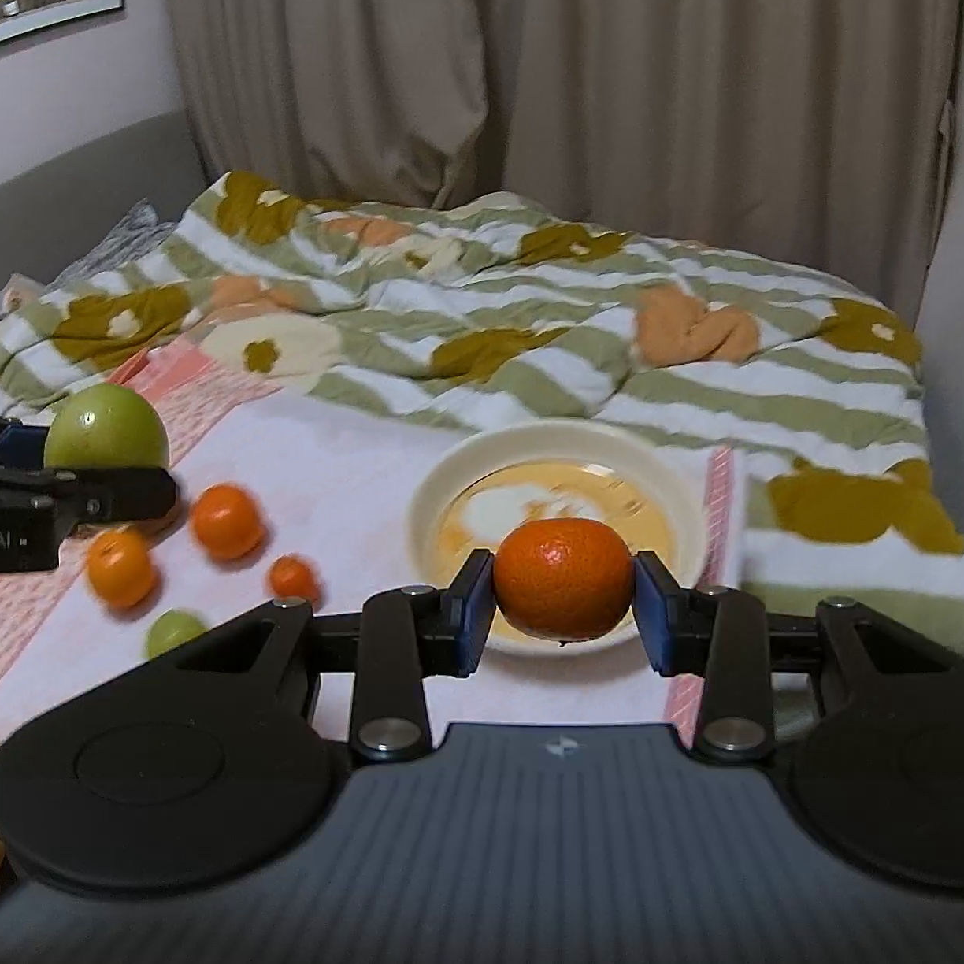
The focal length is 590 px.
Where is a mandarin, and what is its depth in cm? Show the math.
Location: (561, 574)
Edges: (563, 518), (563, 641)
Apparent size = 641 - 518 = 123 px
Physical size ≈ 2.8 cm
Depth = focal length × physical size / apparent size = 590 × 2.8 / 123 = 13.4 cm
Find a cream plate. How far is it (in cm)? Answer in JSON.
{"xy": [583, 443], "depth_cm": 45.2}
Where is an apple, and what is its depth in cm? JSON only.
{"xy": [107, 425], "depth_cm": 16.1}
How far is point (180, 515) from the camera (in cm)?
41.0
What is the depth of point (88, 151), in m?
1.090
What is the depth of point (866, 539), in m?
0.508
